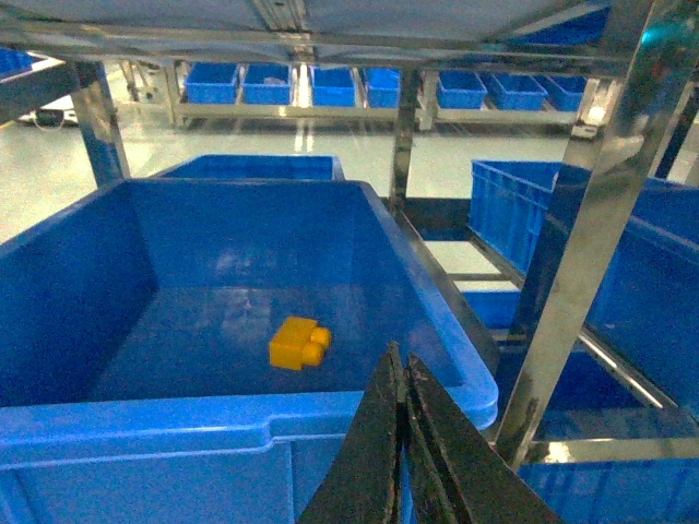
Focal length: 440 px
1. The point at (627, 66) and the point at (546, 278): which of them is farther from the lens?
point at (546, 278)
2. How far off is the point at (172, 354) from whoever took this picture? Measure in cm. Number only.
53.4
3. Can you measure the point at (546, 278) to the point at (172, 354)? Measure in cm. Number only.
43.0
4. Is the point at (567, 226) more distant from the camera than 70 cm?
Nope
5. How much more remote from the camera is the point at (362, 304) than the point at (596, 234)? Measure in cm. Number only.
27.6
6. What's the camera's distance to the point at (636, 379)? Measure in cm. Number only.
56.3
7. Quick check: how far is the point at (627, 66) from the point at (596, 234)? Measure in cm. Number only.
10.6
